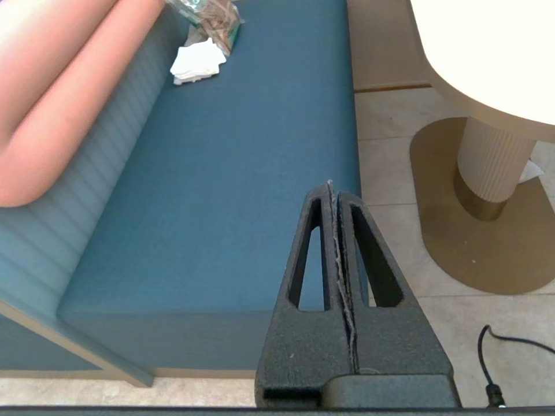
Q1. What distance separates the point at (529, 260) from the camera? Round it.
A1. 99 centimeters

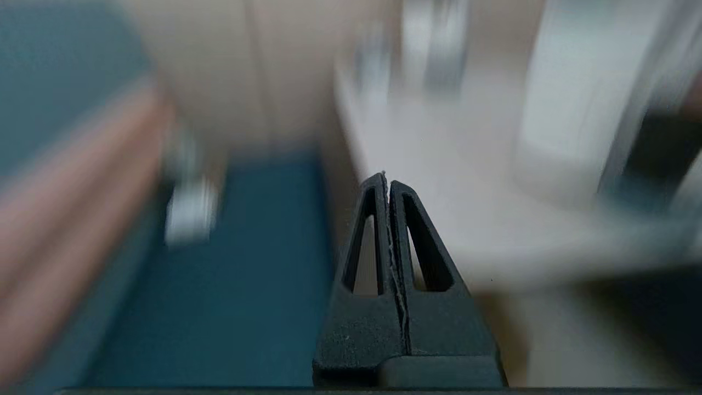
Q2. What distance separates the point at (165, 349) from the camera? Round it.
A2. 77 centimeters

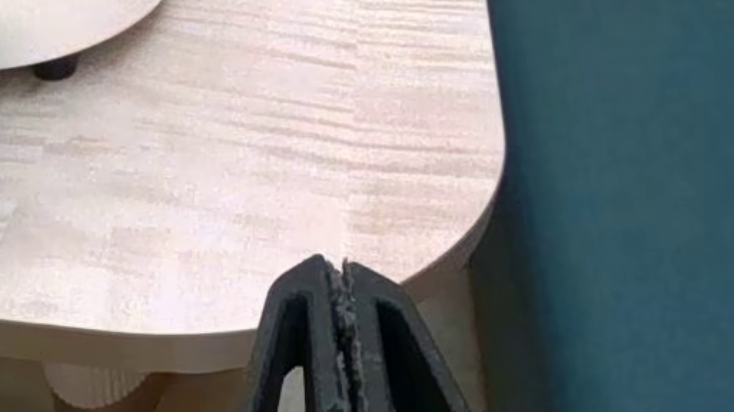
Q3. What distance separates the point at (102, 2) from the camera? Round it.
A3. 42 centimeters

